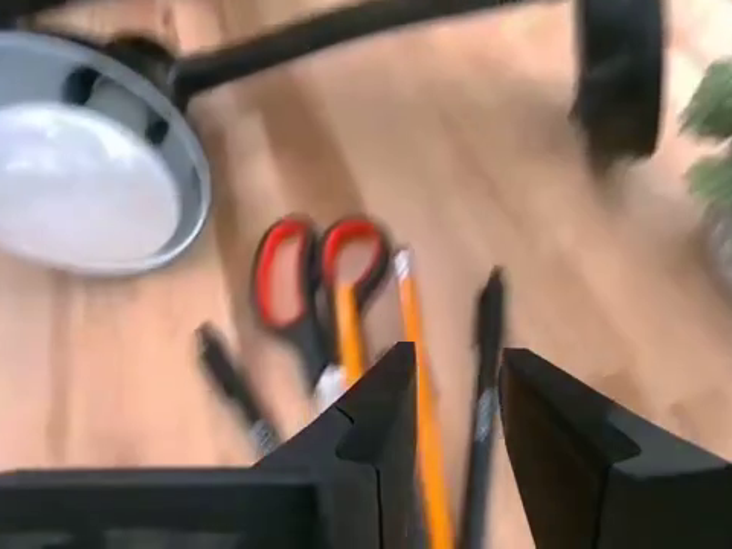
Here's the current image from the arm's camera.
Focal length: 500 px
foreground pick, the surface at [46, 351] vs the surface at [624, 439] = The surface at [624, 439].
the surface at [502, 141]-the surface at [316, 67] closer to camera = The surface at [502, 141].
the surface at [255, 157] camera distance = 0.321 meters.
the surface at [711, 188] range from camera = 0.160 meters.
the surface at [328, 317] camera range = 0.246 meters.
